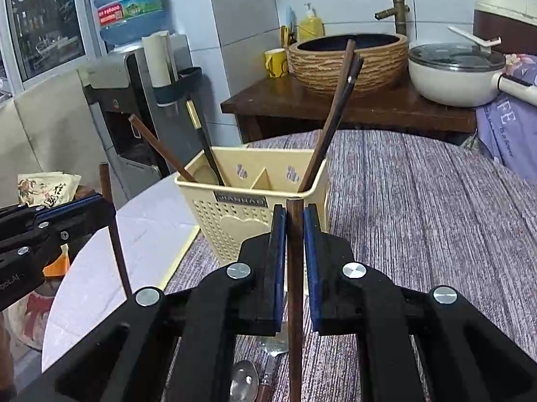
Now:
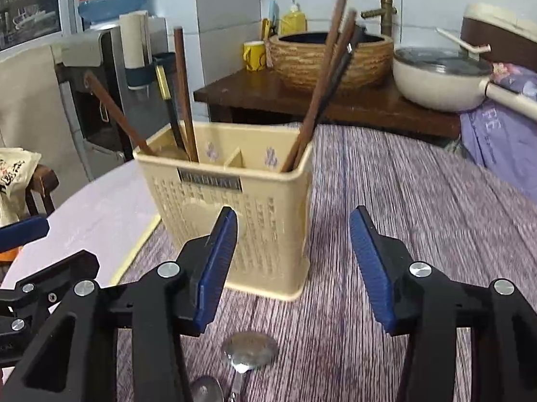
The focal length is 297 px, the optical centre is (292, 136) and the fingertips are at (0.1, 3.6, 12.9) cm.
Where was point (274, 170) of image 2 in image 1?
[292, 190]
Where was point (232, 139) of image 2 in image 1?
[257, 161]
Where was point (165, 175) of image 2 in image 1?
[203, 197]
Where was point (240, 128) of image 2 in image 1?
[264, 150]
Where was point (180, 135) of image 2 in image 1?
[213, 160]
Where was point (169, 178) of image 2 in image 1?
[206, 199]
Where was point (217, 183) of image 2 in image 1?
[247, 202]
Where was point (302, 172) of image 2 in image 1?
[316, 188]
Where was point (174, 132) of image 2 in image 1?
[207, 157]
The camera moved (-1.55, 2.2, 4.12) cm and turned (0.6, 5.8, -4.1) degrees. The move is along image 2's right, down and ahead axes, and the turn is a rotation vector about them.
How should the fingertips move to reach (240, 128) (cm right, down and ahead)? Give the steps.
In image 1: (264, 150)
Lens distortion: small
Without the rotation = (264, 150) rotated by (-0.6, -5.8, 4.1) degrees = (232, 150)
Disparity in y = 150 - 128 = 22 px
Pixels from centre = 150 - 136 = 14 px
Depth = (focal length * move down - pixels from centre * move ahead) / disparity = (297 * 2.2 - 14 * 4.12) / 22 = (653.4 - 57.68) / 22 = 595.72 / 22 = 27.1 cm
Right of the camera = (x - centre x) * depth / focal length = (240 - 292) * 27.1 / 297 = -4.7 cm
Down from the camera = (y - centre y) * depth / focal length = (128 - 136) * 27.1 / 297 = -0.7 cm
From the fingertips = (right, down, depth) - fingertips = (-4.7, -0.7, 27.1) - (0.1, 3.6, 12.9) = (-4.8, -4.3, 14.2) cm
If I closed now, would that point be between the fingertips? no
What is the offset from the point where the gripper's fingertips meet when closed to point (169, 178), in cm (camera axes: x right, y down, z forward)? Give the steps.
In image 1: (206, 199)
Lens distortion: small
Without the rotation = (206, 199) rotated by (-0.6, -5.8, 4.1) degrees = (167, 197)
Disparity in y = 197 - 178 = 19 px
Pixels from centre = 197 - 136 = 61 px
Depth = (focal length * move down - pixels from centre * move ahead) / disparity = (297 * 2.2 - 61 * 4.12) / 19 = (653.4 - 251.32) / 19 = 402.08 / 19 = 21.2 cm
Right of the camera: about -9.4 cm
Down from the camera: about 3.3 cm
From the fingertips = (right, down, depth) - fingertips = (-9.4, 3.3, 21.2) - (0.1, 3.6, 12.9) = (-9.5, -0.3, 8.3) cm
If I closed now, would that point be between the fingertips? no
